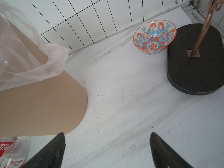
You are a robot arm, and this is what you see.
Find which of the hook stand at pixel <197, 60> and the patterned bowl at pixel <154, 36> is closer to the robot's fingertips. Answer in a sentence.
Answer:
The hand is nearer to either the hook stand at pixel <197, 60> or the patterned bowl at pixel <154, 36>, and that one is the hook stand.
